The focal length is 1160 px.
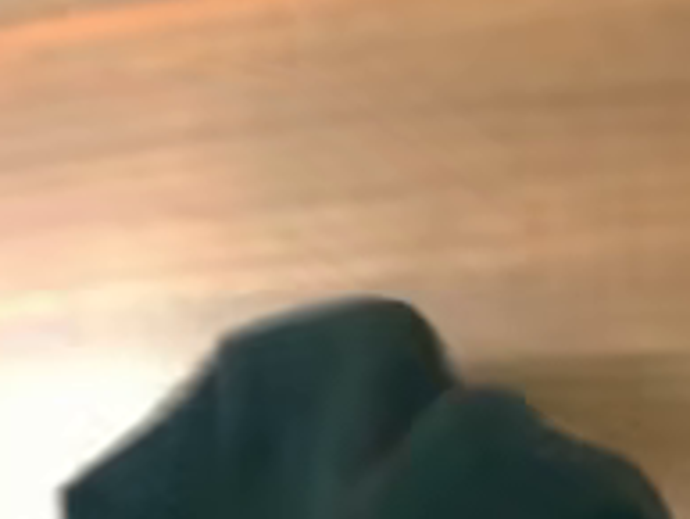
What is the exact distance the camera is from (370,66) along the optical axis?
56.9cm

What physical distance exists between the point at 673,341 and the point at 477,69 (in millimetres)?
166

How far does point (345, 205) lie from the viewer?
21.46 inches

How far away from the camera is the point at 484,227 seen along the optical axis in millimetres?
512

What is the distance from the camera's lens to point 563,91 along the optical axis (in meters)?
0.521

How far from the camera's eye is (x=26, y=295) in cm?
60.2

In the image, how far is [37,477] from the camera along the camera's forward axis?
1.835ft

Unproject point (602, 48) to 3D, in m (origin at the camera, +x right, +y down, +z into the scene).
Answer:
(0.119, -0.097, 0.520)

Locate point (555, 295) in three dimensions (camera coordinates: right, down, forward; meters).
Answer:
(0.091, 0.015, 0.486)

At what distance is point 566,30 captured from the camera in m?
0.532

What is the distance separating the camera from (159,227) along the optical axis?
585 mm

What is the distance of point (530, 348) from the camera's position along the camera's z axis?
0.482 metres

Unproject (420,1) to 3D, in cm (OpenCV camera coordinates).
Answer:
(3.9, -12.7, 57.1)
